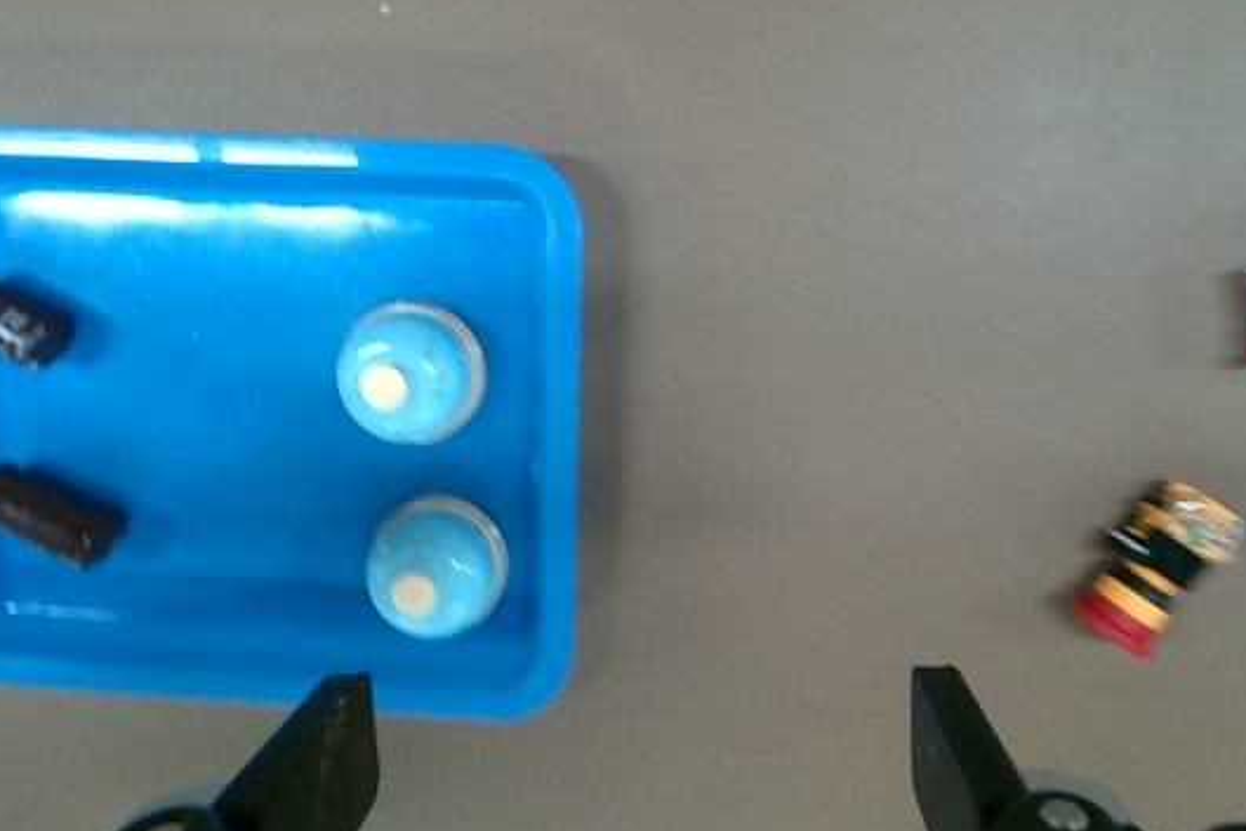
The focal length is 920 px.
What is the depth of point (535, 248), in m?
0.417
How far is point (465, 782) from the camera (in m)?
0.465
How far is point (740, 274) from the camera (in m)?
0.418
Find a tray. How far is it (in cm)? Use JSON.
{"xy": [213, 262], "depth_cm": 43.0}
